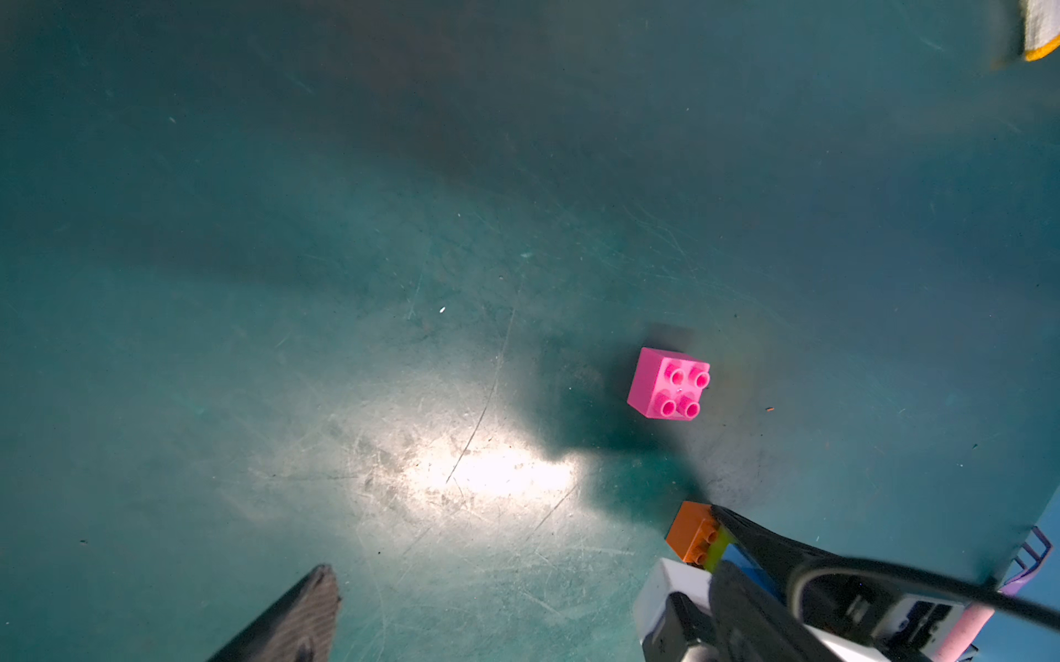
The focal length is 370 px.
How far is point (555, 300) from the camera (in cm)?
18.1
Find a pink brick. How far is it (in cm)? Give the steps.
Location: (671, 378)
Endpoints: (634, 376), (700, 395)
Apparent span = √((700 − 634)² + (395 − 376)²) = 69 px
Physical span ≈ 3.6 cm
Depth = focal length × physical span / apparent span = 370 × 3.6 / 69 = 19.3 cm
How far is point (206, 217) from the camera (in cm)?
13.2
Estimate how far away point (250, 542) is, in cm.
17.2
